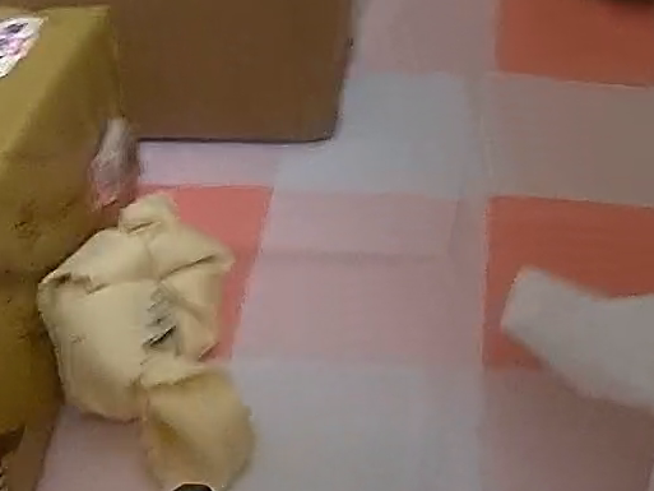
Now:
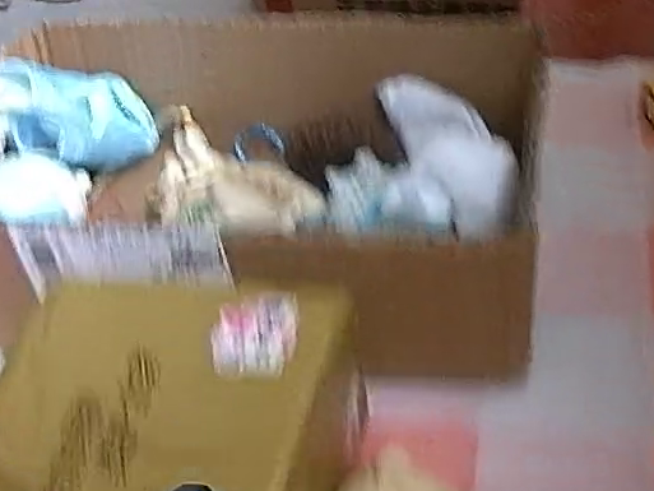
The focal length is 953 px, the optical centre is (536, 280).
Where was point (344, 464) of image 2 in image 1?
[93, 216]
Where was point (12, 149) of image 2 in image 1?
out of view
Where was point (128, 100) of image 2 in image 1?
out of view
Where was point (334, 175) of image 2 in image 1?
out of view
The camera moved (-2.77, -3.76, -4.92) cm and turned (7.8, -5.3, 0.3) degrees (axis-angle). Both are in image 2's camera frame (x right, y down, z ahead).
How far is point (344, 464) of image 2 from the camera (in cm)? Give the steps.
Match in image 1: (93, 216)
Lens distortion: too large to triangulate
Depth ≈ 25.2 cm
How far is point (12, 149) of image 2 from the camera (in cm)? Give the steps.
Match in image 1: out of view, so can't triangulate
Depth ≈ 32.4 cm
